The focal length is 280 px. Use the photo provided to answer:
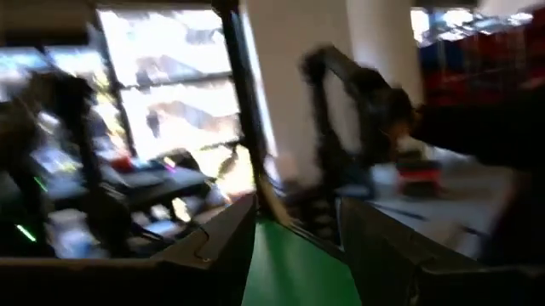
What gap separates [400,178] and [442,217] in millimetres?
730

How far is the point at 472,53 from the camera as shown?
127.87 inches

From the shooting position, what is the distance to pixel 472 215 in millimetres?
2306

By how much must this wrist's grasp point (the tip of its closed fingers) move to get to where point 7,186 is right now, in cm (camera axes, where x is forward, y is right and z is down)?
(20.2, -31.5, 1.6)

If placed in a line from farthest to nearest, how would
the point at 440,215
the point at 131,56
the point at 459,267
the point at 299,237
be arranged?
the point at 131,56, the point at 440,215, the point at 299,237, the point at 459,267

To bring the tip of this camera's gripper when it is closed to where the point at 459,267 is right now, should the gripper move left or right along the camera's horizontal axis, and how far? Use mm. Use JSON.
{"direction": "right", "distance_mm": 25}

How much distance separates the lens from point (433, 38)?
3.366 m

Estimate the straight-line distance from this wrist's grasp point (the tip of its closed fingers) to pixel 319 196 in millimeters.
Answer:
733

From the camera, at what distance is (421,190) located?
9.680ft

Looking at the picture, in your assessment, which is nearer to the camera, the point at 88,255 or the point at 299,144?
the point at 88,255

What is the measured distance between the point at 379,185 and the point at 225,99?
2.279 m

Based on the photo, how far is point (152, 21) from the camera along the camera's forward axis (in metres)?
3.166

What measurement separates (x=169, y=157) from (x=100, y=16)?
66.58 inches

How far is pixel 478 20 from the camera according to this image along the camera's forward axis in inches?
124.13

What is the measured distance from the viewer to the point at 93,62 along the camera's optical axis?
2.888 metres

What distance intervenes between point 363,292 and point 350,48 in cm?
418.2

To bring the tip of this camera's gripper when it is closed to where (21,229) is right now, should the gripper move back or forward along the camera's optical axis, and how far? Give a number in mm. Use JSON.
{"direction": "forward", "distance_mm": 229}

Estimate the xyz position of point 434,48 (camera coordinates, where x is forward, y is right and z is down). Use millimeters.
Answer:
(3390, 1982, -1340)

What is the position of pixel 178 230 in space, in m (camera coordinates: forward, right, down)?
(0.678, -0.238, 0.185)

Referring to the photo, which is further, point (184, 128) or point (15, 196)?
point (184, 128)

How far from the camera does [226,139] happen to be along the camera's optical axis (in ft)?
12.124

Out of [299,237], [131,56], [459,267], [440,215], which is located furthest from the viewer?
[131,56]

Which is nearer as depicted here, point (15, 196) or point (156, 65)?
point (15, 196)

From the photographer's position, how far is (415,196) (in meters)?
2.899

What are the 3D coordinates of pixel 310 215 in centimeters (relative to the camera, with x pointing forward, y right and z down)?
(81.2, 10.4, 17.6)

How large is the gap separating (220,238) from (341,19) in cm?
428.0

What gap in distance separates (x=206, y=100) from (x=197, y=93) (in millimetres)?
148
